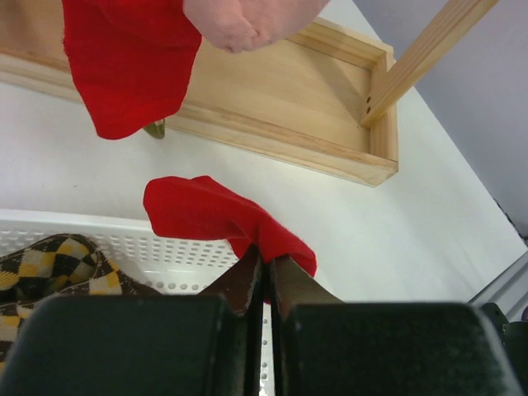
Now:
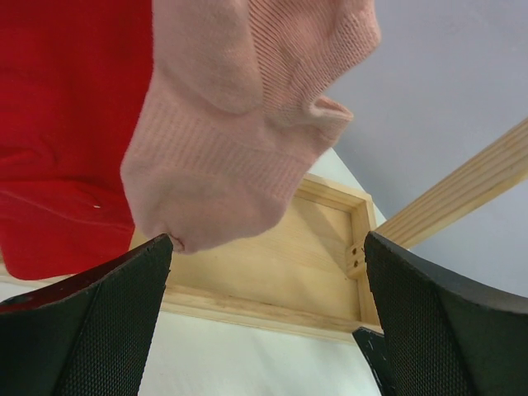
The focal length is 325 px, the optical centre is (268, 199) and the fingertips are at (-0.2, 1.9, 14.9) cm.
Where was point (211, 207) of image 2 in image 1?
out of view
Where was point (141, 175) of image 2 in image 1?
out of view
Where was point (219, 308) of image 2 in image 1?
[223, 121]
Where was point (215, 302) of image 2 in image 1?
[220, 115]
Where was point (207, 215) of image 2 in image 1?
out of view
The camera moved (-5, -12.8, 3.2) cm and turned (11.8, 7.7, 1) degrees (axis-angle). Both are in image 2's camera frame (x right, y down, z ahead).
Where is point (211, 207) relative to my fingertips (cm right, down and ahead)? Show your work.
Same point in image 1: out of view, so can't triangulate
Depth by eye ≈ 14.6 cm
Right of the camera = (x - centre x) × depth / focal length = (211 - 268) × 14.6 / 325 = -2.6 cm
Down from the camera = (y - centre y) × depth / focal length = (207 - 199) × 14.6 / 325 = 0.4 cm
Offset = (right, down, depth) - fingertips = (-2.6, 0.4, 14.6) - (-0.2, 1.9, 14.9) = (-2.4, -1.5, -0.3) cm
Between the fingers? maybe
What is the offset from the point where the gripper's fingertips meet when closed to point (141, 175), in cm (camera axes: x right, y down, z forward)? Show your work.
Same point in image 1: out of view, so can't triangulate
Depth by eye ≈ 13.0 cm
Right of the camera = (x - centre x) × depth / focal length = (141 - 268) × 13.0 / 325 = -5.1 cm
Down from the camera = (y - centre y) × depth / focal length = (175 - 199) × 13.0 / 325 = -1.0 cm
Offset = (right, down, depth) - fingertips = (-5.1, -1.0, 13.0) - (-0.2, 1.9, 14.9) = (-4.9, -2.9, -1.9) cm
Between the fingers? no
